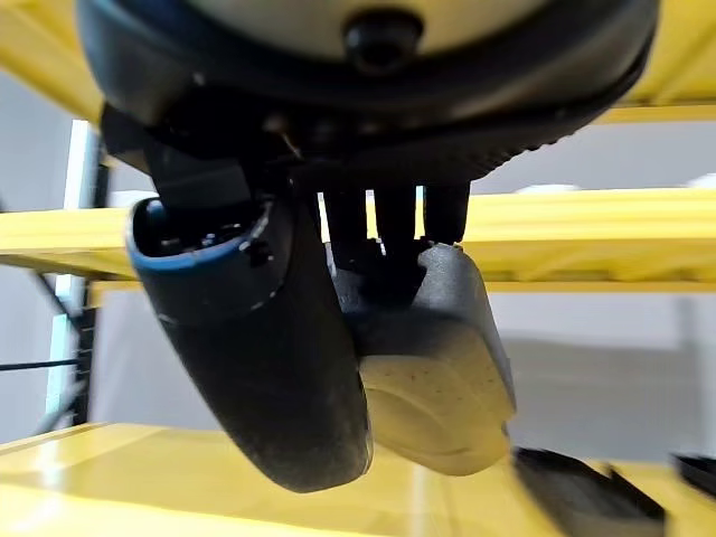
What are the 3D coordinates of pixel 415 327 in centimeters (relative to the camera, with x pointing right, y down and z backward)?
(1.6, 1.2, -8.9)

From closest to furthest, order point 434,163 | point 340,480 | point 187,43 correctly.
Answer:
point 187,43 < point 434,163 < point 340,480

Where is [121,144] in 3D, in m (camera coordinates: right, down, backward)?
(-0.037, -0.021, -0.053)

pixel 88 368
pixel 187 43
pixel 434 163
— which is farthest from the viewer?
pixel 88 368

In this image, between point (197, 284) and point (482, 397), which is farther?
point (482, 397)

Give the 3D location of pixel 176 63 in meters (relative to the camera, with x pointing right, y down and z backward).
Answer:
(-0.023, -0.027, -0.043)

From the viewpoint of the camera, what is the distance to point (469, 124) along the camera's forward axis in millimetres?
52

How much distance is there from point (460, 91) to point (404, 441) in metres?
0.106

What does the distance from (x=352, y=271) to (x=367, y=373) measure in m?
0.037

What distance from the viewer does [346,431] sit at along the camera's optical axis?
0.080 meters

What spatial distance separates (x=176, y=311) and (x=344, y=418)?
0.144ft

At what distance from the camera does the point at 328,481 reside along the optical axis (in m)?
0.087

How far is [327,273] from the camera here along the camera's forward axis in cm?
7.0

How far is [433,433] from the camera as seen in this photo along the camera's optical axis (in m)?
0.109

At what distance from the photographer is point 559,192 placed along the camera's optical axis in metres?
0.290

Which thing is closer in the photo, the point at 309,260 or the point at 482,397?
the point at 309,260

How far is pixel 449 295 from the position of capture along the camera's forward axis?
0.316 ft

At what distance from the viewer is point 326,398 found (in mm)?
72

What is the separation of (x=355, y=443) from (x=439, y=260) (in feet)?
0.205

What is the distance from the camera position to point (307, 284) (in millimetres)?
63

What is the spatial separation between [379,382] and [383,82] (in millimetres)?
74

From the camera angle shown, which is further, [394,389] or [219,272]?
[394,389]
